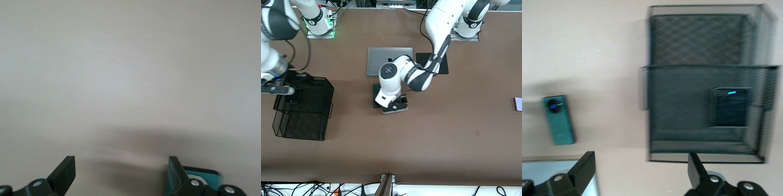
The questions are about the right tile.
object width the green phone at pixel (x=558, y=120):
7 centimeters.
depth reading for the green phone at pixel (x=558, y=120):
47 centimeters.
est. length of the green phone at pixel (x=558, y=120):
15 centimeters.
